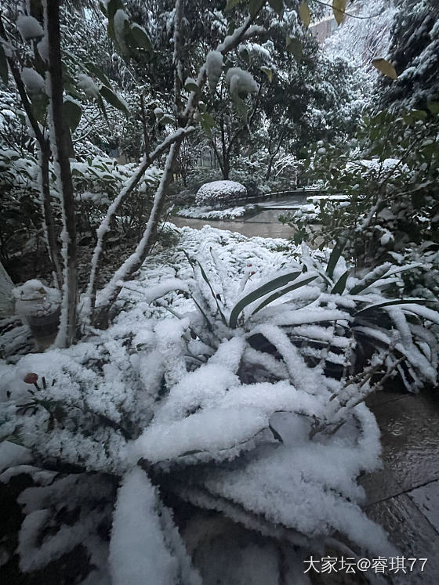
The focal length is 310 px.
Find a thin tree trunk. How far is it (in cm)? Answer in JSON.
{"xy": [142, 245], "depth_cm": 139.7}
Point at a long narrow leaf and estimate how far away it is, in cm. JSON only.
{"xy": [393, 304], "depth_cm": 116.9}
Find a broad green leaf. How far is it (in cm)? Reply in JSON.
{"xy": [259, 294], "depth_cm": 116.3}
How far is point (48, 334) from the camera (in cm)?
172.3
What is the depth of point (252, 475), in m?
0.843
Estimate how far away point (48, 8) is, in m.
0.825
